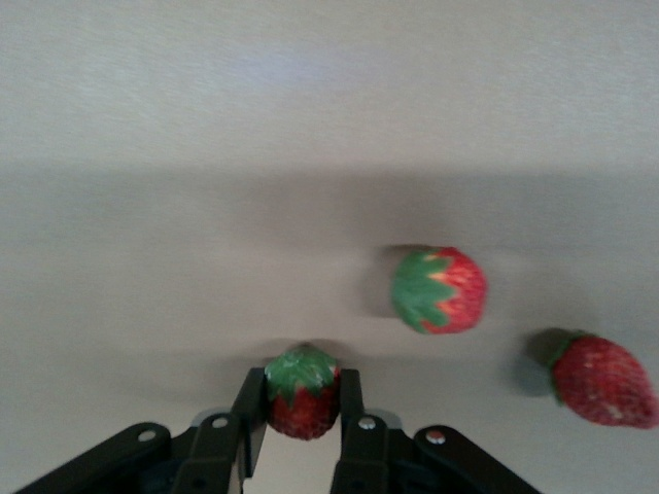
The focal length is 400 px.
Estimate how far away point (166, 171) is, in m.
0.142
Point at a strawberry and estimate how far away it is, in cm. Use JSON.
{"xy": [303, 376], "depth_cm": 14.1}
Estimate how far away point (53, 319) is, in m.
0.159
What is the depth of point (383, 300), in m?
0.153
